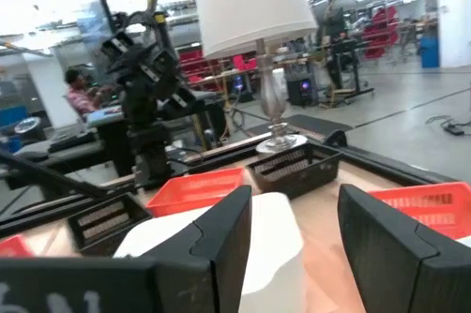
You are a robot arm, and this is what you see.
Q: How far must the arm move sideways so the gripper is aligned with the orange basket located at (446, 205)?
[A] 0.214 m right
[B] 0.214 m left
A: [A] 0.214 m right
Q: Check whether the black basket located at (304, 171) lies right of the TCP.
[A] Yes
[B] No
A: [A] Yes
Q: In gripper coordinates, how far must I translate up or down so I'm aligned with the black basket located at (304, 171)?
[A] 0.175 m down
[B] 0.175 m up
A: [A] 0.175 m down
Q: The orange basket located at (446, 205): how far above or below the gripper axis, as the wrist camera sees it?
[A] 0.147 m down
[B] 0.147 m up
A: [A] 0.147 m down
